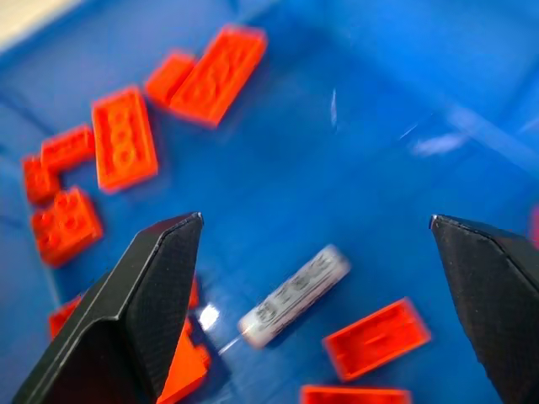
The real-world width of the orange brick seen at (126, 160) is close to 3.1 cm.
